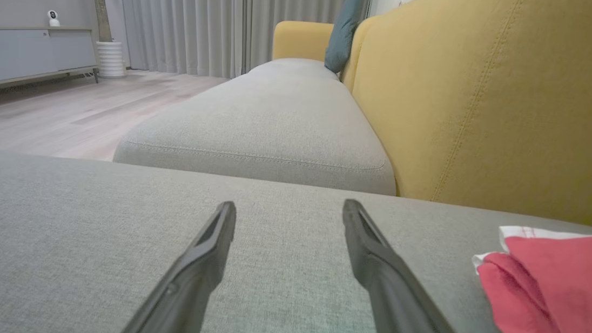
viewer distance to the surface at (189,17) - 3.340 meters
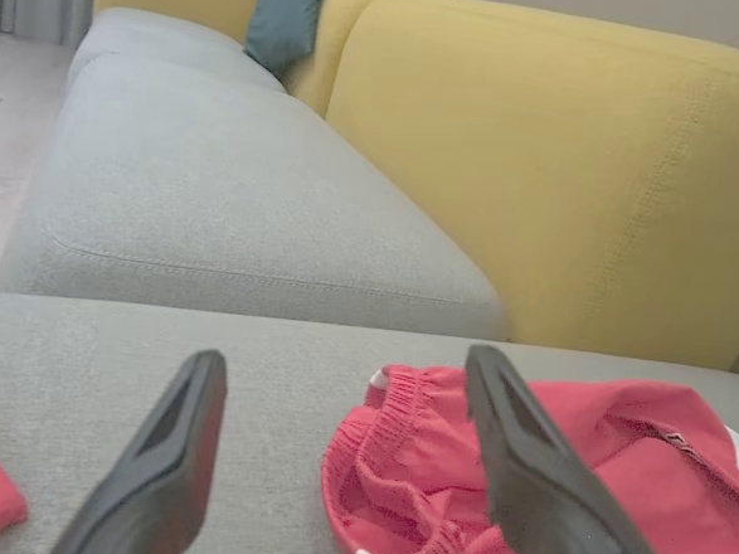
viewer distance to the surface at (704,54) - 0.697 meters
